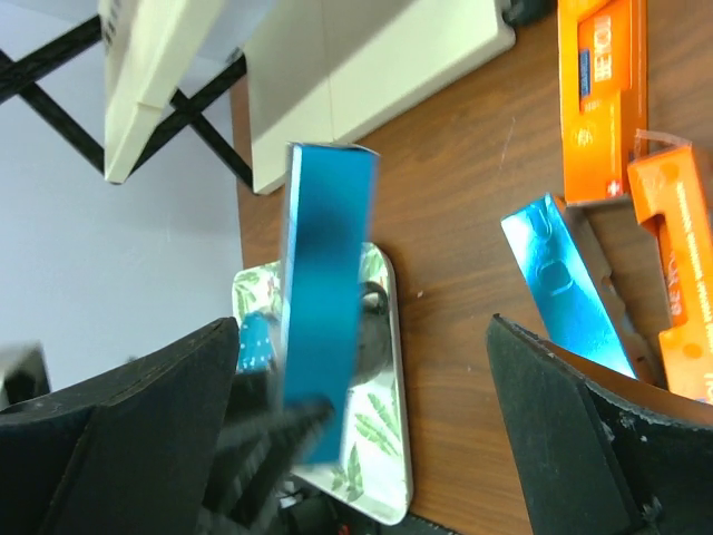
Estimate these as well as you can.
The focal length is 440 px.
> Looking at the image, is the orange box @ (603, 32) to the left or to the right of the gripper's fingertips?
right
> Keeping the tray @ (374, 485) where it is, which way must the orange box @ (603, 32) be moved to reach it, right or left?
left
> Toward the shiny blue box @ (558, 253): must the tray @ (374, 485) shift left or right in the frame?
right
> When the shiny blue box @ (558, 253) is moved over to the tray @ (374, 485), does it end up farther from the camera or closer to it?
farther
